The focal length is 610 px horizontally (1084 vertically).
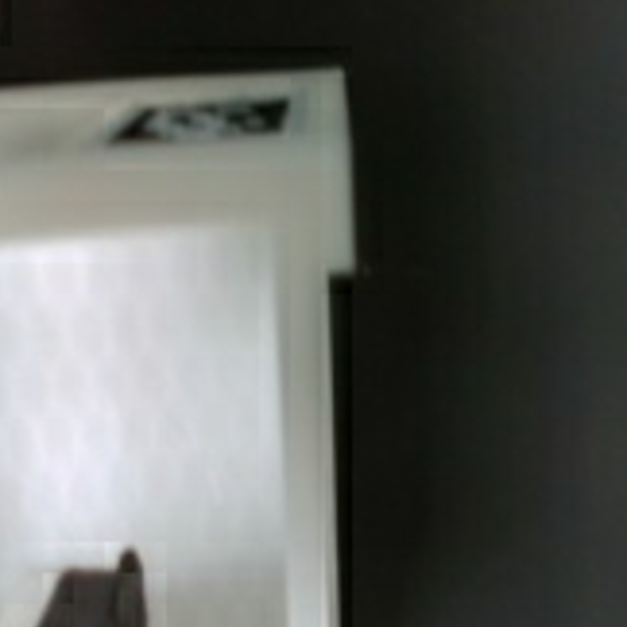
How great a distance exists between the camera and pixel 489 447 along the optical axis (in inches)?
4.57

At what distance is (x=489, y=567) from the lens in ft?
0.395

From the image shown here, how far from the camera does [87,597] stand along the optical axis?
0.259ft

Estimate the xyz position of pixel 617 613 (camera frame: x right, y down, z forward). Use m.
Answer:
(0.062, 0.034, 0.121)

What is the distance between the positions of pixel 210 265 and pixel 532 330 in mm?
59

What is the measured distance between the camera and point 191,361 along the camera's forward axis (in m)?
0.113

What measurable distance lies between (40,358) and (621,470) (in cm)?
10.9

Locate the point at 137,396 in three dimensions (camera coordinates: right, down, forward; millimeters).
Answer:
(-32, 9, 115)

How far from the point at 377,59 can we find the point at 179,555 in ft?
0.212

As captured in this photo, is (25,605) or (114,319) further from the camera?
(114,319)

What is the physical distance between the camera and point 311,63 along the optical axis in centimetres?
10.5

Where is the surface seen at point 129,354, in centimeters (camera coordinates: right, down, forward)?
(-3.3, 0.4, 11.3)

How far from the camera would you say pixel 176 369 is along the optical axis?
114 millimetres

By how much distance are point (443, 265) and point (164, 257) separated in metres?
0.050

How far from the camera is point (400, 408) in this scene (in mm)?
115

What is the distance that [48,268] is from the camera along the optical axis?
11.1cm

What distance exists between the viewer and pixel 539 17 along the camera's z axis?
10.3 centimetres

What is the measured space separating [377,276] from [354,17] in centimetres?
2.6

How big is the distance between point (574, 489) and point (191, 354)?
75mm

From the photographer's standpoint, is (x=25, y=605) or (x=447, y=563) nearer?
(x=25, y=605)
